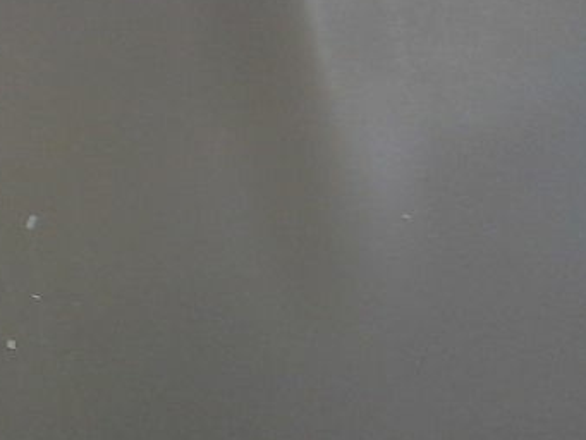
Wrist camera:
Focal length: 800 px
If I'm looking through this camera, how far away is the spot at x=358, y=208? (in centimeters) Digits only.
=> 41.8
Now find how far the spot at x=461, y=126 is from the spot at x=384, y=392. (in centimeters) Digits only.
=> 14.7
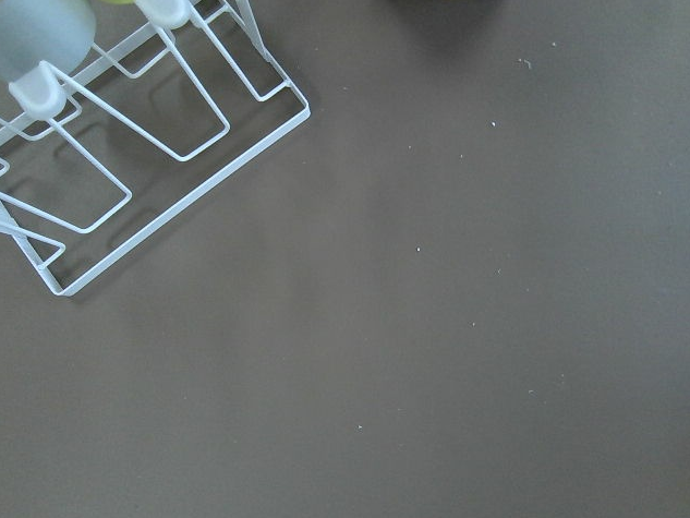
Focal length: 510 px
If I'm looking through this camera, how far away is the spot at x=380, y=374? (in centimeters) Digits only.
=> 36.1
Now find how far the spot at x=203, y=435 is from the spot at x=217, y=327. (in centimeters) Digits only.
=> 7.6
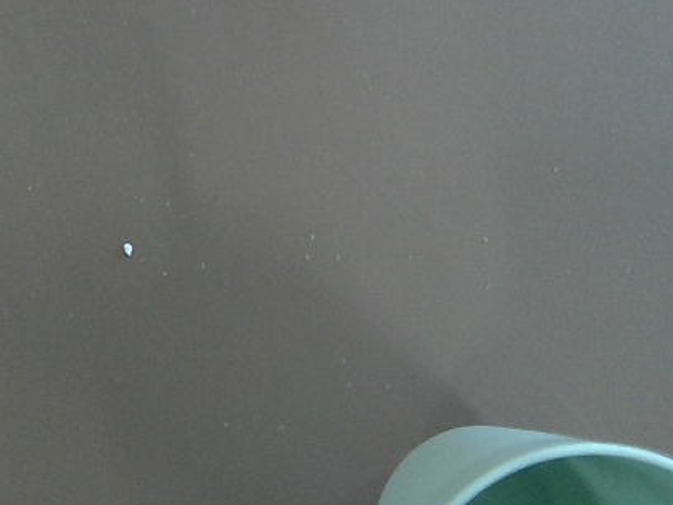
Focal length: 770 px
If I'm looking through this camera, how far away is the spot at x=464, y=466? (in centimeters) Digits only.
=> 19.9
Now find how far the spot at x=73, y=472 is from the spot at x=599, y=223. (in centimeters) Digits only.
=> 17.6
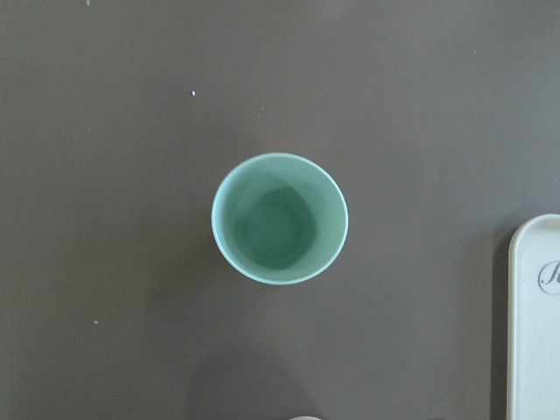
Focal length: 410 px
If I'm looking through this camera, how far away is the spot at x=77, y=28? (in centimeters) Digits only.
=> 34.0
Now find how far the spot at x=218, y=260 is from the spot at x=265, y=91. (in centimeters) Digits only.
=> 14.8
